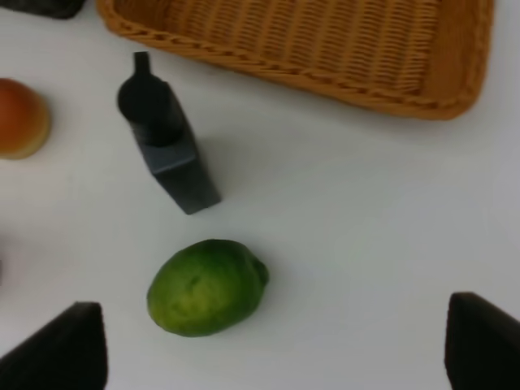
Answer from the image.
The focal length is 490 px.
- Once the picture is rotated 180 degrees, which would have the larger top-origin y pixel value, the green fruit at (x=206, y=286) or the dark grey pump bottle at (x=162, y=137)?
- the dark grey pump bottle
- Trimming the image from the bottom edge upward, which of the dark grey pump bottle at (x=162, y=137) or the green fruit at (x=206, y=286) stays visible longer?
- the dark grey pump bottle
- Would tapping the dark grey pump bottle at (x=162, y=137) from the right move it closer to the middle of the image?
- no
